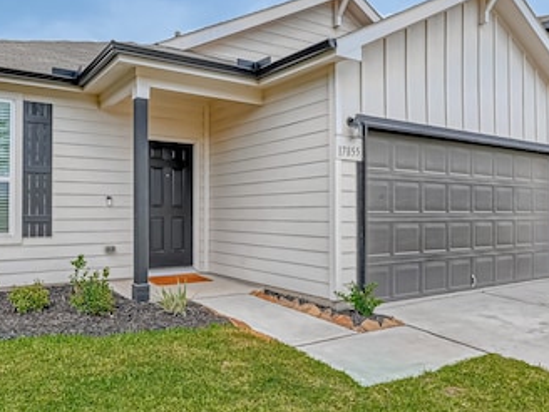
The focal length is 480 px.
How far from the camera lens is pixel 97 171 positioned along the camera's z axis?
6.63 m

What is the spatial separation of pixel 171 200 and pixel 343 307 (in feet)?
11.0

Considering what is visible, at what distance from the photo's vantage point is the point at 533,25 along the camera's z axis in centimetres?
760

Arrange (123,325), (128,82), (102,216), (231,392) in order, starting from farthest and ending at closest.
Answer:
(102,216) > (128,82) > (123,325) > (231,392)

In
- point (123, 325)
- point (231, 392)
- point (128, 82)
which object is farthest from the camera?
point (128, 82)

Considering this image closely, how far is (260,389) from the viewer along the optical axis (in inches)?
135

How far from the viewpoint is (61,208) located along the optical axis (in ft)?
20.6

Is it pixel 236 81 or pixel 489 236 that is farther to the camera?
pixel 489 236

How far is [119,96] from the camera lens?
593 centimetres

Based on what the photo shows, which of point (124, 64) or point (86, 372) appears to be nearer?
point (86, 372)

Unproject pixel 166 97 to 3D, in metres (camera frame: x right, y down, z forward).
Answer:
(-1.69, -1.69, 7.14)

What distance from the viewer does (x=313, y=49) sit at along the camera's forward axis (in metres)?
5.44

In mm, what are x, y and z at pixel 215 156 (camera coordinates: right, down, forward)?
(-1002, -821, 7727)

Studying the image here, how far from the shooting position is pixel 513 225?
8253 mm

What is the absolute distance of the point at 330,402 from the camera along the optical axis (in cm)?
334

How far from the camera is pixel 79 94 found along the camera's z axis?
20.7 ft

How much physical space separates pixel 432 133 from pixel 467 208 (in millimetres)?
1353

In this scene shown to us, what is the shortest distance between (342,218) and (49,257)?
3.91m

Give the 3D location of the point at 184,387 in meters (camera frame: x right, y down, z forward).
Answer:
(-0.63, 1.22, 3.34)

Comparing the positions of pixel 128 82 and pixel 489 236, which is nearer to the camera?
pixel 128 82

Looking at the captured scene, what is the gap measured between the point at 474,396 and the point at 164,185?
5.29m

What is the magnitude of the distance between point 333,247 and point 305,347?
153cm

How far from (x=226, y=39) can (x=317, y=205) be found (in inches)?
136
